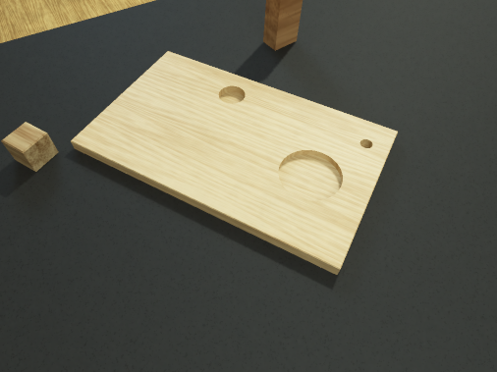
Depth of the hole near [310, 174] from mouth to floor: 0.5 cm
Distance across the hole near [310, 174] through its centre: 4.2 cm
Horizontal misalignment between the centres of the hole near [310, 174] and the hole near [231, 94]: 9.3 cm
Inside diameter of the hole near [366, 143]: 0.9 cm
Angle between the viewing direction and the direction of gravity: 36 degrees
